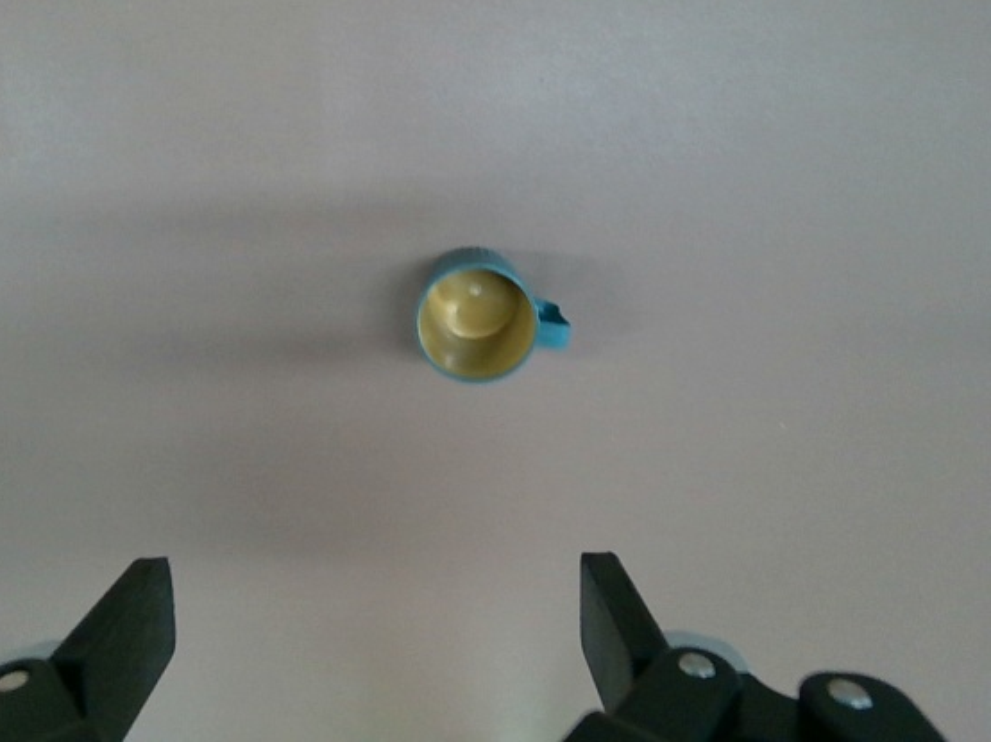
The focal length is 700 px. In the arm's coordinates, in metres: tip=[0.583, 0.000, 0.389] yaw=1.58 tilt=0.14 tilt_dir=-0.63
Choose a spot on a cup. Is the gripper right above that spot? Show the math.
Cup: pixel (480, 322)
Spot straight below the gripper: (445, 278)
Error right in the image ≈ 0.027 m
Error up in the image ≈ -0.035 m
Image right, in the arm's axes = (cos(yaw), sin(yaw)) = (cos(1.58), sin(1.58)) = (-0.009, 1.000)
Image up, in the arm's axes = (-sin(yaw), cos(yaw)) = (-1.000, -0.009)
Move = error right · image right + error up · image up = 0.027 · (-0.009, 1.000) + (-0.035) · (-1.000, -0.009) = (0.035, 0.027) m
Goal = tip + move = (0.583, 0.000) + (0.035, 0.027) = (0.618, 0.027) m
Distance to move = √(0.035² + 0.027²) = 0.044 m
Lined up (within 0.02 m)? 0.044 ≥ 0.02, so no
